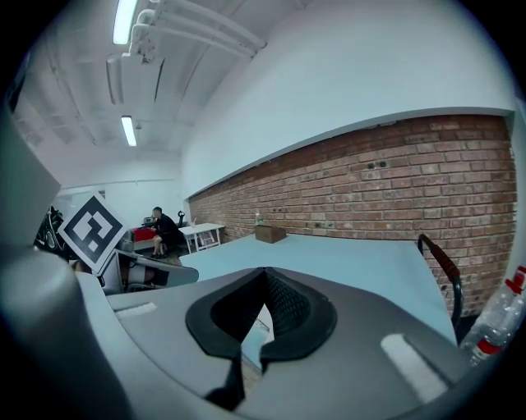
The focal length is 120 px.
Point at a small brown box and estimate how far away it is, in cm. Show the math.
Pixel: (267, 234)
Edge pixels: (255, 234), (286, 234)
Apparent size = 286 - 255 = 31 px
Real size: about 23.8 cm
Depth = focal length * real size / apparent size = 120 * 23.8 / 31 = 92.1 cm
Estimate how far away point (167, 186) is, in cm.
333.2
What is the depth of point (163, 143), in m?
2.88
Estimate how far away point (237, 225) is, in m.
1.62
